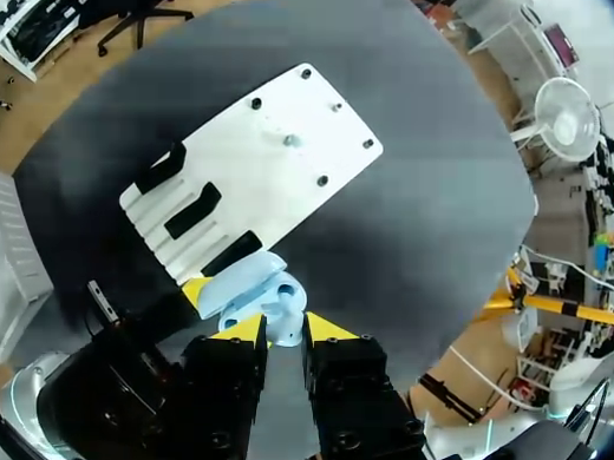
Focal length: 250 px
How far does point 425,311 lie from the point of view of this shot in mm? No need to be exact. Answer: 328 millimetres.
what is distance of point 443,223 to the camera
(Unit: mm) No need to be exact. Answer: 335 millimetres.
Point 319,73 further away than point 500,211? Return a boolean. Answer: False
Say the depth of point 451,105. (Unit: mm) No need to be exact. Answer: 351 millimetres.
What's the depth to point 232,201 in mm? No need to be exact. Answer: 261 millimetres.
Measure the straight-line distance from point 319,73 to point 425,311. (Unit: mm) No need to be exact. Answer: 368 millimetres.
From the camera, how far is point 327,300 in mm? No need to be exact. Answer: 291 millimetres.
